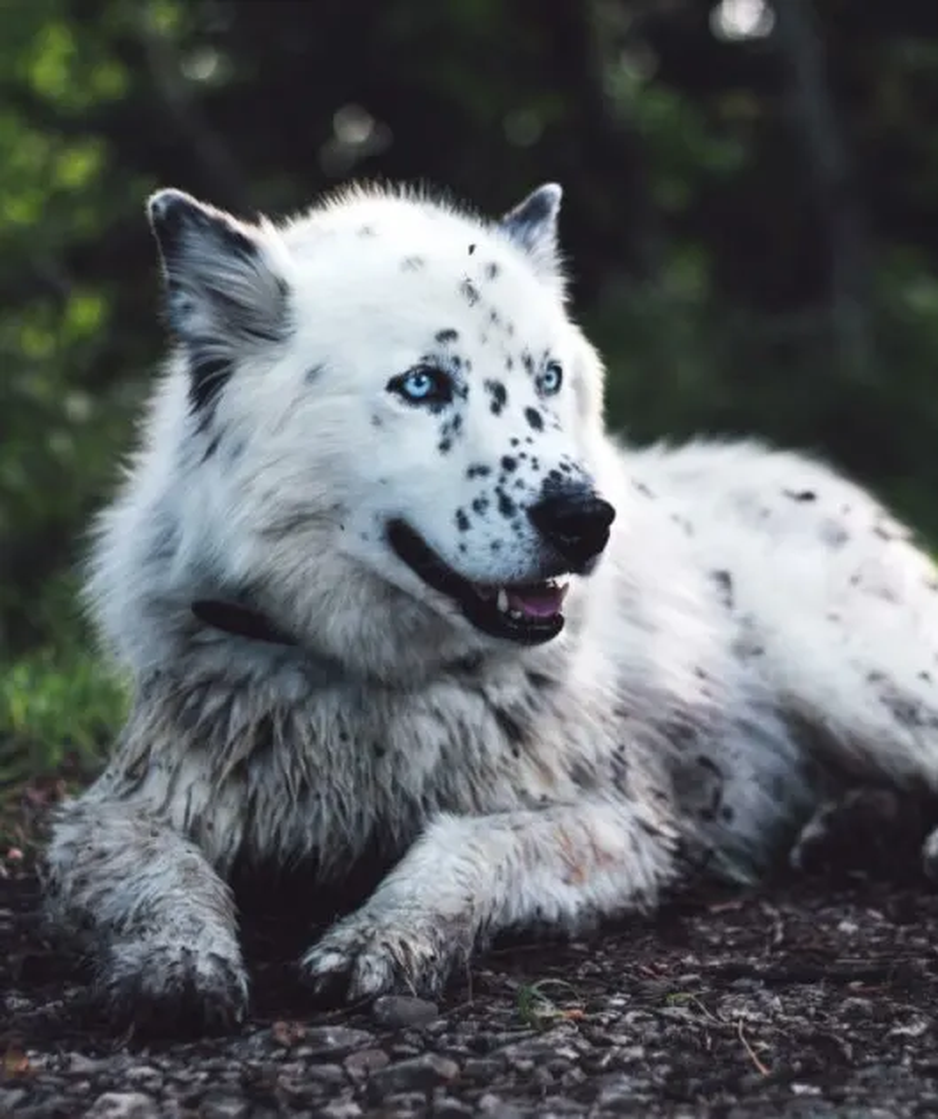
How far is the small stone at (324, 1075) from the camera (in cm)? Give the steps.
Endpoints: (306, 1073), (345, 1074)
Actual size ≈ 5.9 cm
Size in the image = √((345 - 306)² + (1074 - 1073)²) = 39 px
Focal length ≈ 1800 px
Depth = focal length · actual size / size in the image = 1800 · 5.9 / 39 = 272.3 cm
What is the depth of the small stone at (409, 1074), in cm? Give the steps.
Endpoints: (371, 1089), (457, 1063)
Actual size ≈ 13.5 cm
Size in the image = √((457 - 371)² + (1089 - 1063)²) = 90 px
Depth = focal length · actual size / size in the image = 1800 · 13.5 / 90 = 270.0 cm
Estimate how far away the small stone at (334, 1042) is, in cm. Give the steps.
Endpoints: (304, 1040), (373, 1040)
Actual size ≈ 11.0 cm
Size in the image = 373 - 304 = 69 px
Depth = focal length · actual size / size in the image = 1800 · 11.0 / 69 = 287.0 cm
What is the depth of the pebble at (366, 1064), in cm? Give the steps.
Endpoints: (344, 1071), (388, 1054)
Actual size ≈ 7.2 cm
Size in the image = √((388 - 344)² + (1071 - 1054)²) = 47 px
Depth = focal length · actual size / size in the image = 1800 · 7.2 / 47 = 275.7 cm
